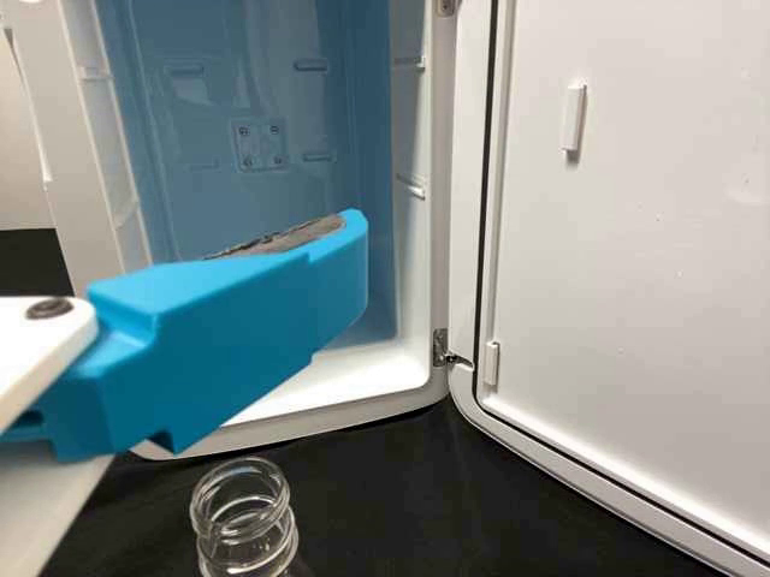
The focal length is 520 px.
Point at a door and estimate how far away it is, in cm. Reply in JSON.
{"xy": [626, 241], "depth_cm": 28.7}
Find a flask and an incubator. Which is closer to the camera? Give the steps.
Flask: at (243, 518), depth ≈ 19.5 cm
Incubator: at (265, 144), depth ≈ 50.6 cm
Compare the depths: 19.5 < 50.6
Closer to the camera: flask
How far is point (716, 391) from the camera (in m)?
0.27
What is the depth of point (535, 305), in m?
0.34
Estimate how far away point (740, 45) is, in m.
0.23
